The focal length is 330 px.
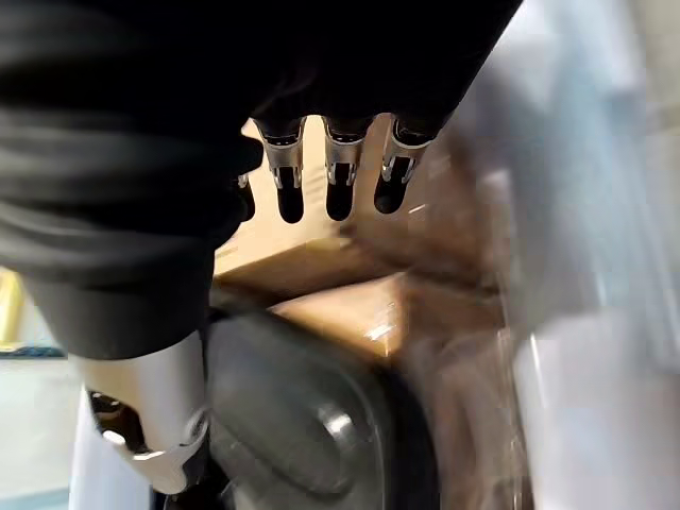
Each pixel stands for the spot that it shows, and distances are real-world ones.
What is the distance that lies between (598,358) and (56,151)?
0.751ft

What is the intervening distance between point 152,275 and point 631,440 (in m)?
0.220

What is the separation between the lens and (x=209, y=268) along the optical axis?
0.220 ft

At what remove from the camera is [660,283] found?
0.165 metres

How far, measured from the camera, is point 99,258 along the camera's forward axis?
5.3 centimetres

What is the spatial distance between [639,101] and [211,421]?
33.5 cm

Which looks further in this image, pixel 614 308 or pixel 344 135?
pixel 614 308

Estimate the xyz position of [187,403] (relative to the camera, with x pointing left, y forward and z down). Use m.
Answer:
(0.033, 0.081, 0.032)

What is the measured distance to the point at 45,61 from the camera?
0.124ft

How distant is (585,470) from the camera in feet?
0.556

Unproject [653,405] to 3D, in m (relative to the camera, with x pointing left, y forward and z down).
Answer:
(-0.157, 0.158, 0.064)

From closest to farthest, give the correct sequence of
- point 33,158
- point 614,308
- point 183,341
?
point 33,158
point 183,341
point 614,308

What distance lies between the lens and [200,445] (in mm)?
92

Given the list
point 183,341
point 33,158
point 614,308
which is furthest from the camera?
point 614,308

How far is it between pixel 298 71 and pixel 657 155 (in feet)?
0.701

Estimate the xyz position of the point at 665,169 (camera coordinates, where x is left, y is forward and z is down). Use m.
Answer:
(-0.177, 0.171, -0.053)

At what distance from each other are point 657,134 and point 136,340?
0.255 meters

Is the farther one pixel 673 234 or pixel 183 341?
pixel 673 234

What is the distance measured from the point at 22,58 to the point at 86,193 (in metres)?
0.017

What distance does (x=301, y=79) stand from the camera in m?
0.064

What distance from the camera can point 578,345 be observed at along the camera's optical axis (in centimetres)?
18.1

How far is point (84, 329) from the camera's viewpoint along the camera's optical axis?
0.202ft

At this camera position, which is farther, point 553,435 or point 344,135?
point 553,435
